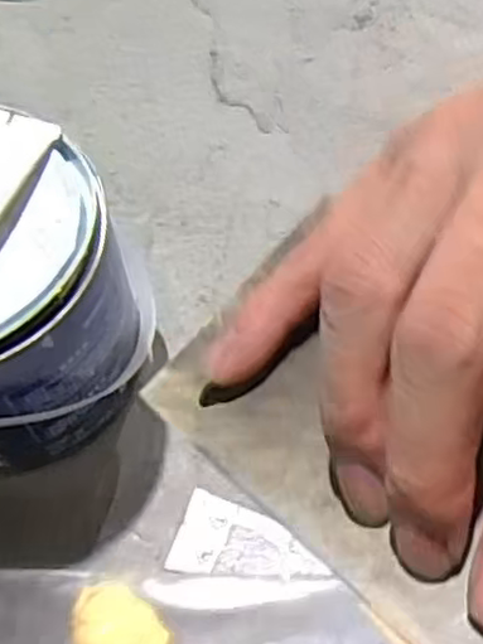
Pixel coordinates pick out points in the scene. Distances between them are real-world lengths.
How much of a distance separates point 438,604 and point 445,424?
42 mm

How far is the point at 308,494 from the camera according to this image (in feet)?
0.615

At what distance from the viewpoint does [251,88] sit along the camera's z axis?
63.2 cm

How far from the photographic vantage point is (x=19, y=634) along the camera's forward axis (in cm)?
16.8

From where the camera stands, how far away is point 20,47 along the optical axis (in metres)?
0.653

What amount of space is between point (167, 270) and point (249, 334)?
0.357 m

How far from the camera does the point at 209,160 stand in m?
0.601

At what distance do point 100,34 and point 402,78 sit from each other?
250 millimetres

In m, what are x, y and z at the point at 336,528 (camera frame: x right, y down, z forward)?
(0.021, 0.046, 0.181)

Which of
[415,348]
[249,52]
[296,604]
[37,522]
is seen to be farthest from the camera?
[249,52]

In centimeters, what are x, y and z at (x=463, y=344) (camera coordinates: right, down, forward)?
(4.0, 0.4, 14.4)

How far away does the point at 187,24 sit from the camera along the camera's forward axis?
664 millimetres

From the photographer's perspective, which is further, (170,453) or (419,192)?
(170,453)

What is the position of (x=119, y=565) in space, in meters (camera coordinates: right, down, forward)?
(-0.068, 0.135, 0.463)

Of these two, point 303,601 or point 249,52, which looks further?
point 249,52

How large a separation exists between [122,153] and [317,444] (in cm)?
45.3

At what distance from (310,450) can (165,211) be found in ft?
1.331

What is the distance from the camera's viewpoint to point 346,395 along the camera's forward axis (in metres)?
0.164

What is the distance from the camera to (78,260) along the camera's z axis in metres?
0.373

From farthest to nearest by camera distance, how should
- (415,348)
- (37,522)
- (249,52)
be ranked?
(249,52)
(37,522)
(415,348)

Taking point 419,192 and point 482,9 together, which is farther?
point 482,9

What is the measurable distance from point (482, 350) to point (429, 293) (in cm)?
1.4

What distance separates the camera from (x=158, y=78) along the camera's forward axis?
641 mm
